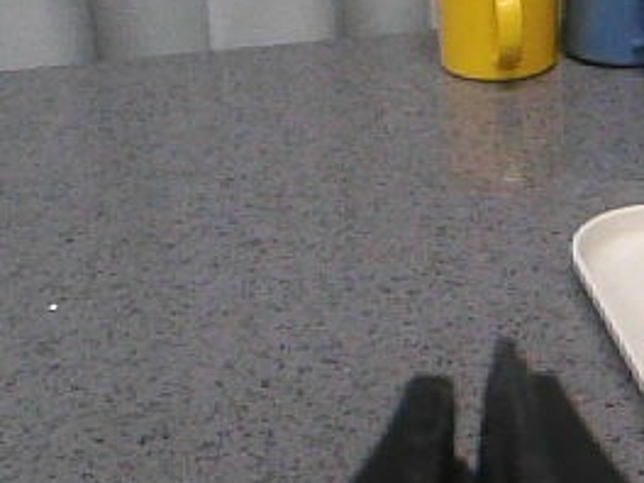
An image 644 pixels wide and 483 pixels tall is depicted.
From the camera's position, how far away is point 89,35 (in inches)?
28.58

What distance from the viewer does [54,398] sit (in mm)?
423

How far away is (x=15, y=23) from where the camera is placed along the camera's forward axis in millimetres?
710

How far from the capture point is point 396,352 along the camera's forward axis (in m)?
0.426

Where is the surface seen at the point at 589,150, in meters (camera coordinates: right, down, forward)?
(0.127, -0.043, 0.559)

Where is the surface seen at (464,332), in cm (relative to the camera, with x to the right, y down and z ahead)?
(5.1, 3.3, 43.2)

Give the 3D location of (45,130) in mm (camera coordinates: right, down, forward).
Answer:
(-140, -57, 639)

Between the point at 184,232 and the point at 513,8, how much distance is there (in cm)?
21.4

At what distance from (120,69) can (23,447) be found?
355 millimetres

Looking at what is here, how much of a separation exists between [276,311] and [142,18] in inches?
12.84

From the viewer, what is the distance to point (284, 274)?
1.583 feet

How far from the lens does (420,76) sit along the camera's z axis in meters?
0.663

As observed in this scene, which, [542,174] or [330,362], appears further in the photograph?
[542,174]

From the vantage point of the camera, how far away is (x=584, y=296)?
0.445 m

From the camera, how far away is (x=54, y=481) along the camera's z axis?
1.262 ft

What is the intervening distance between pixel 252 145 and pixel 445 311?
18.9 centimetres

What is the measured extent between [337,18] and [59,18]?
15.9cm

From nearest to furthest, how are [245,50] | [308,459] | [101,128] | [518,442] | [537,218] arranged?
1. [518,442]
2. [308,459]
3. [537,218]
4. [101,128]
5. [245,50]

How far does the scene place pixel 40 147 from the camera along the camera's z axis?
0.620 m

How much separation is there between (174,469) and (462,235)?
169 millimetres

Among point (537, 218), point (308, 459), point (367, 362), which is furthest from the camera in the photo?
point (537, 218)

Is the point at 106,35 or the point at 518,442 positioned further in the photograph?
the point at 106,35

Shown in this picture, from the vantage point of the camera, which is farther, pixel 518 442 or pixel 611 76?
pixel 611 76
